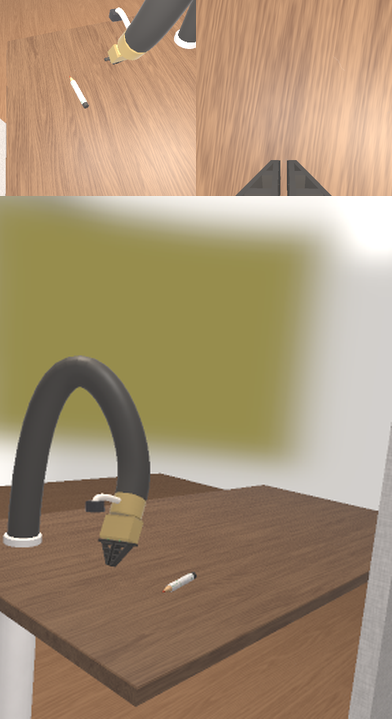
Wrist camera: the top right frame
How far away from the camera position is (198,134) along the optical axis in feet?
0.474

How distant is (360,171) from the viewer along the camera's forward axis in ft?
0.438

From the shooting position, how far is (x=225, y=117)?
0.143 metres

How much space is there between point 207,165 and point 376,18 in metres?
0.168

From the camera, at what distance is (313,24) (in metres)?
0.140

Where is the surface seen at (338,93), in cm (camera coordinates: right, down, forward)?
(3.2, -0.3, 13.7)

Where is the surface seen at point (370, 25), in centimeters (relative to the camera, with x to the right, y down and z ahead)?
(5.4, -5.2, 13.7)

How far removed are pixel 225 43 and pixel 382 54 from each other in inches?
4.66

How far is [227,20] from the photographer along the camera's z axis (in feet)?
0.479

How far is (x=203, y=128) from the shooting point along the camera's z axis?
144 millimetres

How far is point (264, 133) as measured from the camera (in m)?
0.140

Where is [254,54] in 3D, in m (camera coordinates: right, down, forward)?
(-0.031, -0.034, 0.143)

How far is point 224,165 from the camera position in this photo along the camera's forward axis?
0.142m

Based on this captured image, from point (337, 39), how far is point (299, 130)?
2.84 inches

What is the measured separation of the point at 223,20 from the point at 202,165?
11.7 centimetres

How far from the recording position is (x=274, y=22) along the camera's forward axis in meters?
0.143
